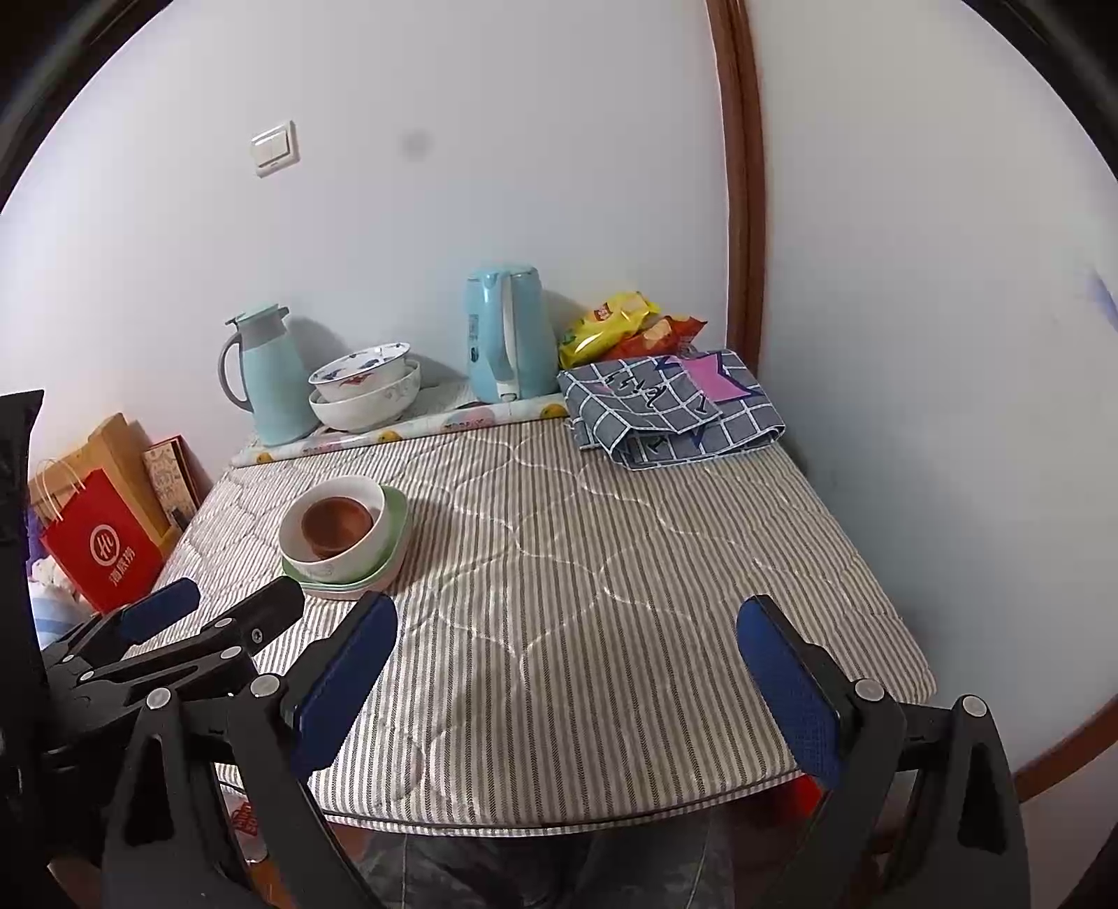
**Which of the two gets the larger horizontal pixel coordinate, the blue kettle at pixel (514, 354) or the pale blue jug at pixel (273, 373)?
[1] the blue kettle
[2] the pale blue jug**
1

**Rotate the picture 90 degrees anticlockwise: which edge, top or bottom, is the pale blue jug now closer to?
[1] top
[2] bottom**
2

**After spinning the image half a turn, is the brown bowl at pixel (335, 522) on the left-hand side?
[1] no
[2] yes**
1

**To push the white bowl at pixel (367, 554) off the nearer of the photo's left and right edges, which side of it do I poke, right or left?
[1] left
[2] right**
2

